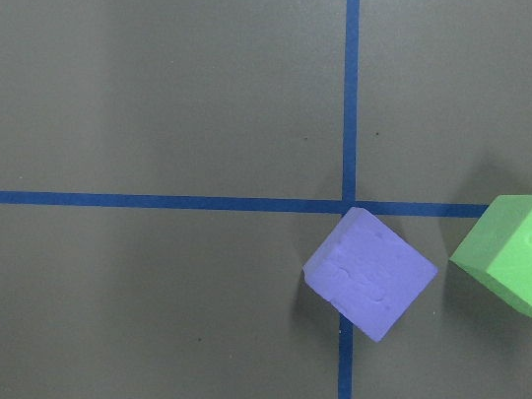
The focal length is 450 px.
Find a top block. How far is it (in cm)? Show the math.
Location: (365, 270)
Opposite edges: (336, 308), (397, 235)
Size in the image = sqrt((397 - 336)^2 + (308 - 235)^2) = 95 px
Physical size: about 6.0 cm
Distance = focal length * physical size / size in the image = 450 * 6.0 / 95 = 28.4 cm
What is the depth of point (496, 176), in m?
0.34
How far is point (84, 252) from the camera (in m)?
0.36
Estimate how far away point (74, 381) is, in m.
0.35
